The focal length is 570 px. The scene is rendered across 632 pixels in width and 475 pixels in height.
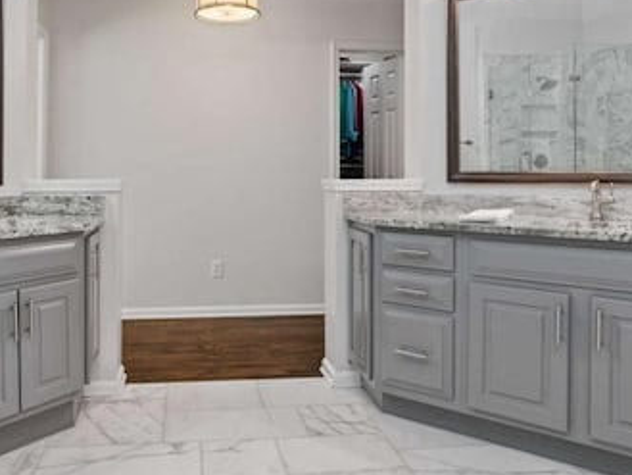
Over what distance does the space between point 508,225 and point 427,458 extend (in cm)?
93

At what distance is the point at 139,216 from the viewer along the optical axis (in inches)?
162

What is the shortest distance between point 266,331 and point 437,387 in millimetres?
1682

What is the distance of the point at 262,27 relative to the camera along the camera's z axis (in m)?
4.13

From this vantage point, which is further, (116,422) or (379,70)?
(379,70)

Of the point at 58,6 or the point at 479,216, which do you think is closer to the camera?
the point at 479,216

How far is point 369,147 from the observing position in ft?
15.9

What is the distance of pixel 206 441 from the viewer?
2369 mm

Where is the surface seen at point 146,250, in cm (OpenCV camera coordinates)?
(-127, 10, 416)

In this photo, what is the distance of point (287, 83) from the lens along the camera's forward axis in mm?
4222

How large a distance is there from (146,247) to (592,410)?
2980mm

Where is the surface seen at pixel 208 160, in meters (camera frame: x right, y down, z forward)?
(-0.82, -0.58, 4.18)

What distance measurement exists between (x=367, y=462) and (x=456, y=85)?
5.81 feet

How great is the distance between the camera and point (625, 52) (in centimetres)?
257

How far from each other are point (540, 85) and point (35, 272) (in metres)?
2.38

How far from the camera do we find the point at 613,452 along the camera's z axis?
7.42 ft

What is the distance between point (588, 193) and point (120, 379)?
234 cm

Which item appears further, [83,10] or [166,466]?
[83,10]

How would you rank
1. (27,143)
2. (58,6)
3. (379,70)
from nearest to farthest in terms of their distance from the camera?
(27,143) → (58,6) → (379,70)

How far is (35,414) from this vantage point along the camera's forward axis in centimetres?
224

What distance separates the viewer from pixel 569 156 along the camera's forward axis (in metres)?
2.73

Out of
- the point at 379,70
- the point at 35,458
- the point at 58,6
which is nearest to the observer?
the point at 35,458

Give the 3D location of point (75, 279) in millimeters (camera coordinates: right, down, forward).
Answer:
(-1011, 176, 2317)
